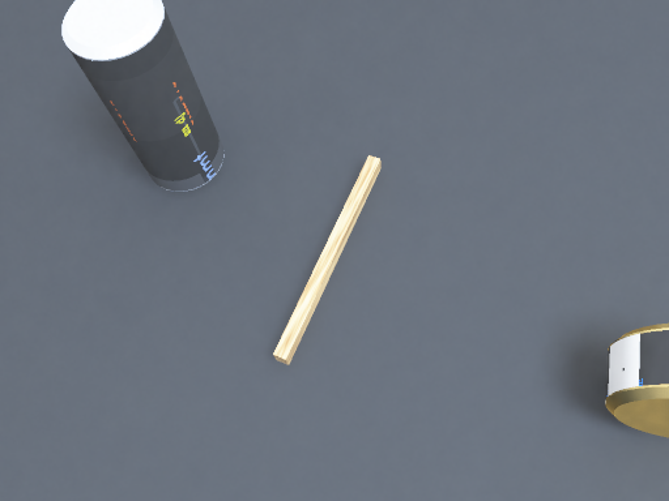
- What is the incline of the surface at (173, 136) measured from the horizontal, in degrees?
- About 90°.
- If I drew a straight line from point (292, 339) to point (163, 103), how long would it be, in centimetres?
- About 14.9 centimeters.
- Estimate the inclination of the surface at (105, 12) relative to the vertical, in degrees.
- About 90°.
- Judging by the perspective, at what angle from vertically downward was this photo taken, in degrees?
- About 27°.
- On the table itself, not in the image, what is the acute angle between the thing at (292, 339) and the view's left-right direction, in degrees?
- About 66°.
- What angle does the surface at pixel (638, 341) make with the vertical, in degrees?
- About 31°.
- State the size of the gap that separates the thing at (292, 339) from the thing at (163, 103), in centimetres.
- About 9.1 centimeters.
